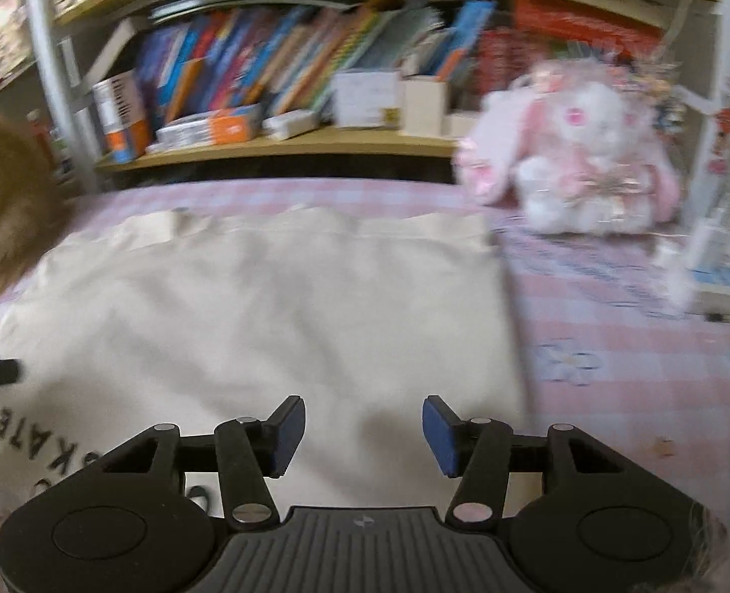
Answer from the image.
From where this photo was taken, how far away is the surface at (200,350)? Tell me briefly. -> Maybe 23.8 cm.
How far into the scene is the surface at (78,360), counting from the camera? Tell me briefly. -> 23.1 cm from the camera.
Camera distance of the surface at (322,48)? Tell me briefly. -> Roughly 41.0 cm.
